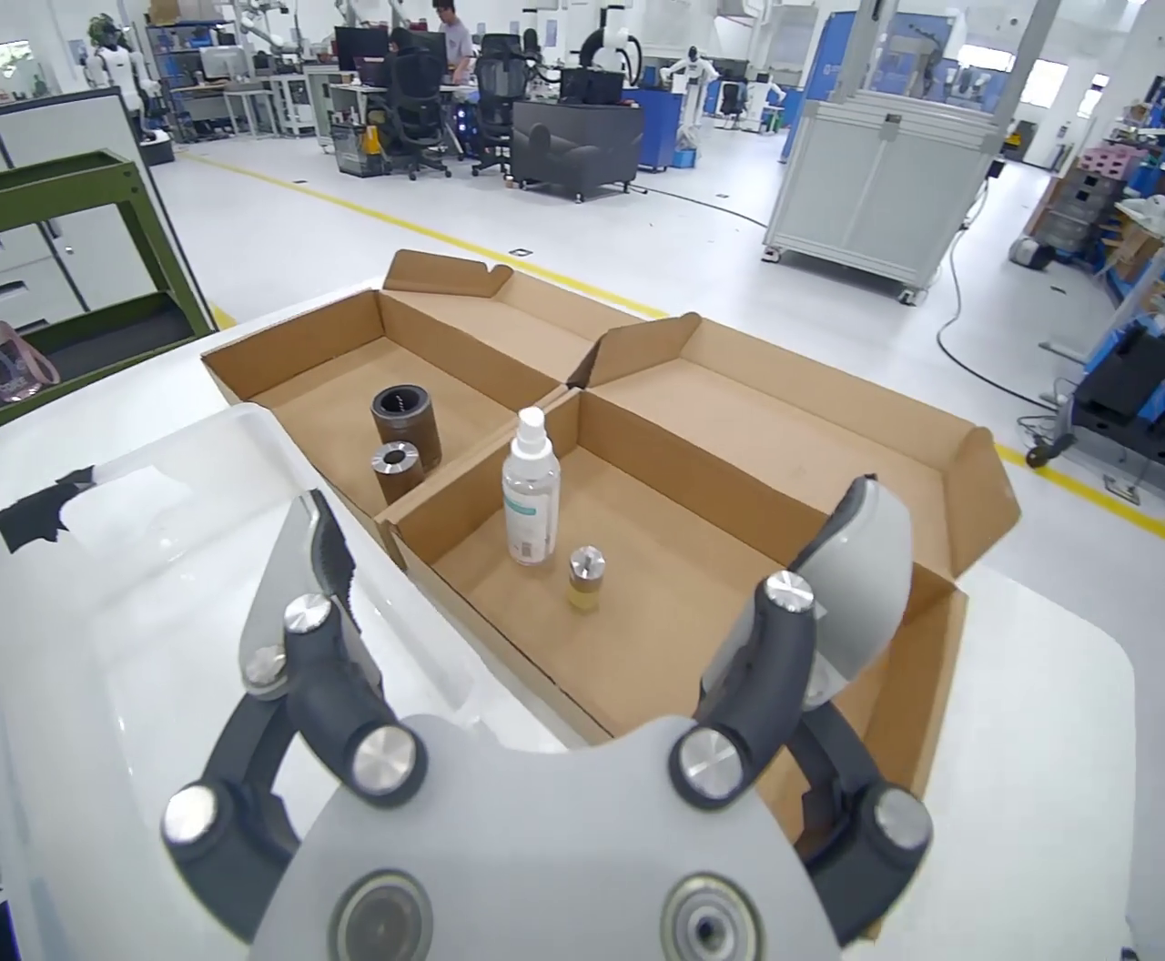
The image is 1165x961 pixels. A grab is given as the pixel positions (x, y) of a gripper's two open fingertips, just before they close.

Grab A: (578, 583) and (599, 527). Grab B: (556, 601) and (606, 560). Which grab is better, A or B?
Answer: B

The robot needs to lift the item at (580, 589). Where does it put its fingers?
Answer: [[553, 615], [610, 551]]

